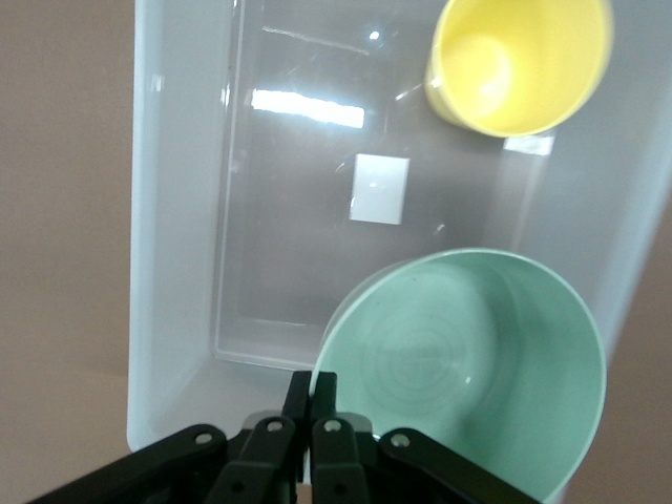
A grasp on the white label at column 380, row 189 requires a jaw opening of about thirty-six millimetres.
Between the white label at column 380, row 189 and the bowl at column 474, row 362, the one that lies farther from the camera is the white label.
